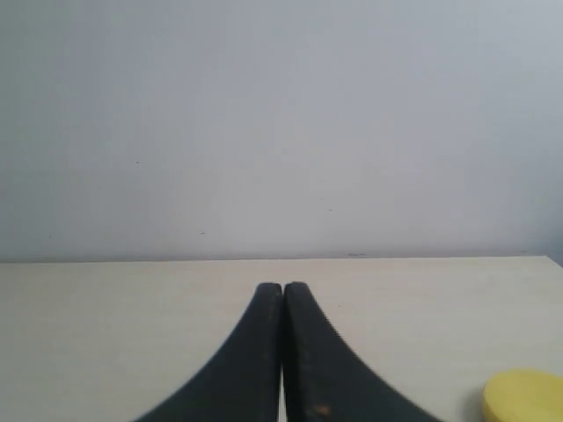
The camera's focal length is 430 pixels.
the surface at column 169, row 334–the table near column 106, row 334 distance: 3.0 in
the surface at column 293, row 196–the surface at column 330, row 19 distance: 10.6 in
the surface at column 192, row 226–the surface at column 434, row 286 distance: 15.1 in
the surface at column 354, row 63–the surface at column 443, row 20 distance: 5.4 in
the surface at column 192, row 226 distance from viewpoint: 28.0 in
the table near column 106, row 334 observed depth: 20.5 in
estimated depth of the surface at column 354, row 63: 25.0 in
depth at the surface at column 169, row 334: 20.5 in
